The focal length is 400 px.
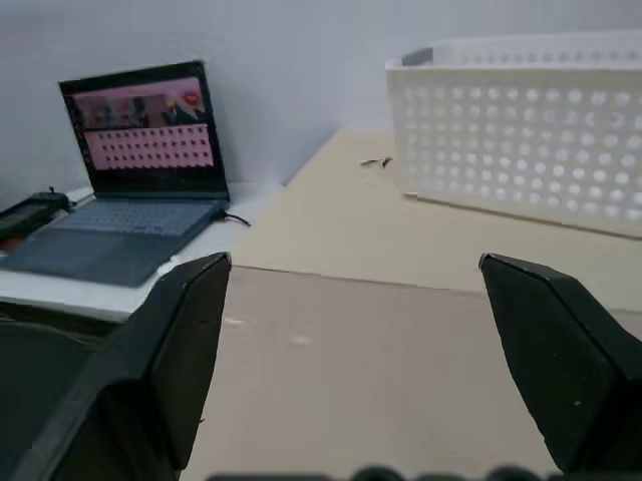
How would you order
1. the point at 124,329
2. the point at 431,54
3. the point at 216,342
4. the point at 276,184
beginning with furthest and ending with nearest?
1. the point at 276,184
2. the point at 431,54
3. the point at 216,342
4. the point at 124,329

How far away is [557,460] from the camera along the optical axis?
7.1 cm

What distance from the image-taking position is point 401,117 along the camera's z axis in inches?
15.26

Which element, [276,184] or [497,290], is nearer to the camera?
[497,290]

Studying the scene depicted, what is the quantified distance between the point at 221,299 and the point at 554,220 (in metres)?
0.35

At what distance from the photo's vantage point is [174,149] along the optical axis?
0.72 metres

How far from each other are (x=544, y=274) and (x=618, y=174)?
299 millimetres

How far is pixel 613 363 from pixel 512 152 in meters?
0.32

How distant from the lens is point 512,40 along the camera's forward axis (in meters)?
0.44

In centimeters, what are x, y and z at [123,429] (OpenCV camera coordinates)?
(-3.3, 3.2, 6.6)

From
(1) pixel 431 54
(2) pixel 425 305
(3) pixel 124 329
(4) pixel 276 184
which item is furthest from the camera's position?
(4) pixel 276 184

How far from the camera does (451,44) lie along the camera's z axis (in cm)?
48.1

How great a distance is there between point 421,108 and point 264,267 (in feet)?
0.68

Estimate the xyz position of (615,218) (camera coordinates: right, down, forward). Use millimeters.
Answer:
(241, -18, 323)

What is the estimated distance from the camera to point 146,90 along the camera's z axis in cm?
69.6

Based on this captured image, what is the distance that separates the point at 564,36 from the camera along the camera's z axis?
415 mm

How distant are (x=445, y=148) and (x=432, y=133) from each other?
0.02 m

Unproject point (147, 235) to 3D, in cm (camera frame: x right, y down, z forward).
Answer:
(-28.5, -0.8, 64.8)

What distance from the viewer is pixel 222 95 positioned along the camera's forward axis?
706 mm

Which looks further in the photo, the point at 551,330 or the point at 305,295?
the point at 305,295

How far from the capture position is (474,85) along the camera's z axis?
333 mm

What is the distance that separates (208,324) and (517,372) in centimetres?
6.9
